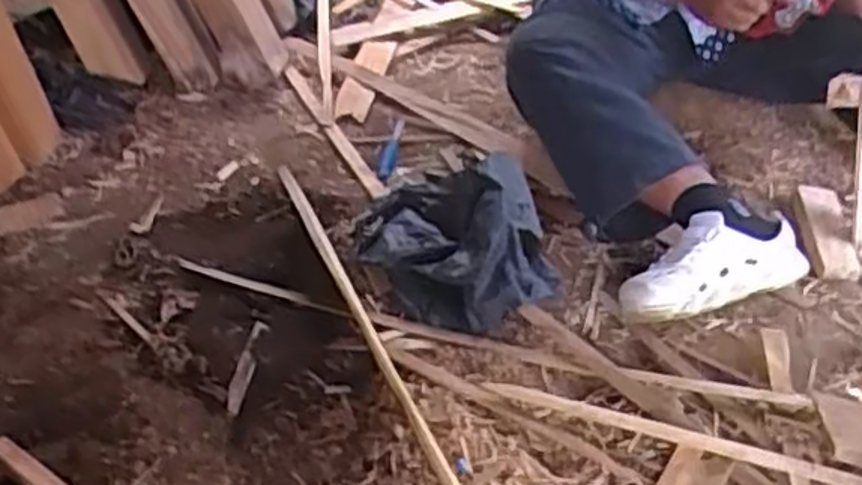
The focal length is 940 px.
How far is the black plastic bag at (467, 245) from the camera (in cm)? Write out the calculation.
Edges: (357, 260), (536, 206)
Actual span ≈ 23.6 cm
Span in the image = √((536 − 357)² + (260 − 206)²) = 187 px
Distance = focal length × actual span ÷ span in the image = 940 × 23.6 ÷ 187 = 118.6 cm
